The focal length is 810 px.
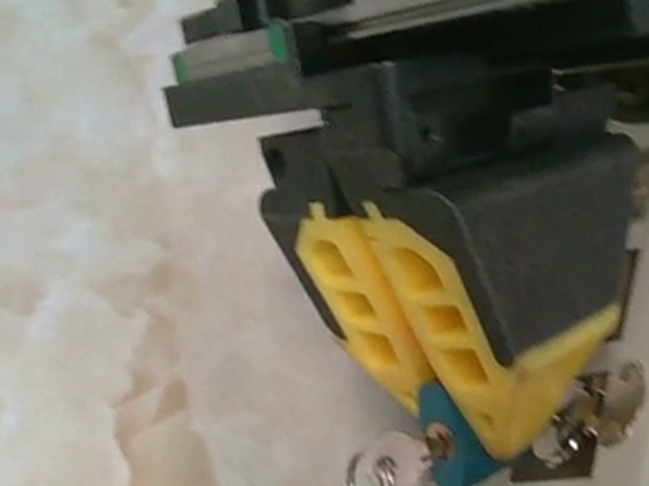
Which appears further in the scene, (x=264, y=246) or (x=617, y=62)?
(x=264, y=246)

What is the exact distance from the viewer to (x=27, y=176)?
0.246m

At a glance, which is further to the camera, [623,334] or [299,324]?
[299,324]

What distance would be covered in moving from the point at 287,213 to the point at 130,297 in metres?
0.093

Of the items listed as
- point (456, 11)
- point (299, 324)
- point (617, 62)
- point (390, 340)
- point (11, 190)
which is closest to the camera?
point (456, 11)

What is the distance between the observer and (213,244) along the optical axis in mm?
261

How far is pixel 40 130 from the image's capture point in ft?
0.827

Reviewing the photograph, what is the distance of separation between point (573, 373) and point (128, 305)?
5.29 inches

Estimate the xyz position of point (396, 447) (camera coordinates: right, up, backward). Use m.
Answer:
(0.015, -0.043, -0.166)

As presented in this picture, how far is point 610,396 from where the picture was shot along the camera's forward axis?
184 mm

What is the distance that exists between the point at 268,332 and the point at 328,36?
0.422ft

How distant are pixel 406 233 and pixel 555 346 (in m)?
0.037

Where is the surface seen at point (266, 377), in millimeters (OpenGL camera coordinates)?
(-17, -42, -252)

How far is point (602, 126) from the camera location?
0.547ft

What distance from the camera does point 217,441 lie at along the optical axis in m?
0.239

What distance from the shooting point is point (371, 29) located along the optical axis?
5.44 inches

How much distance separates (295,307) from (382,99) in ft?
0.458

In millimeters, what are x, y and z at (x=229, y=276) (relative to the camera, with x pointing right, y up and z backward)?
(-29, -11, -259)

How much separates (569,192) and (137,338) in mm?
140

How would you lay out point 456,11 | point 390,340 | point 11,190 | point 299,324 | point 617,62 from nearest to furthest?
point 456,11
point 617,62
point 390,340
point 11,190
point 299,324

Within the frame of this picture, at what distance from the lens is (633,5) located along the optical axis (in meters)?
0.121

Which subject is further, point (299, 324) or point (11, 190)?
point (299, 324)

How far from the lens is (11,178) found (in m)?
0.243
